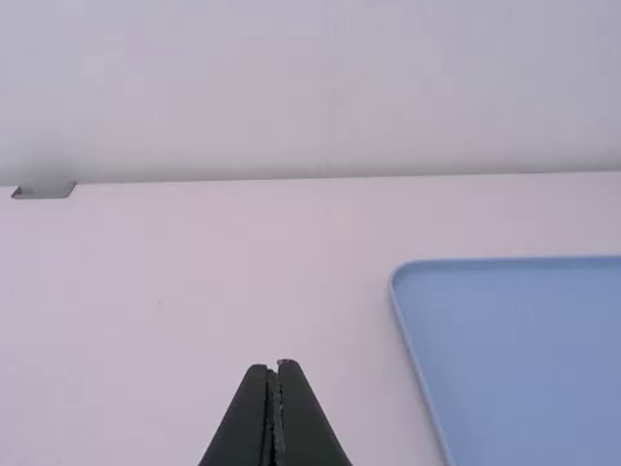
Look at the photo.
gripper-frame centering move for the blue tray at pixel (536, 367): Right by 7.1 inches and down by 6.8 inches
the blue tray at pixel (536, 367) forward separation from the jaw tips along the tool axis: 7.4 inches
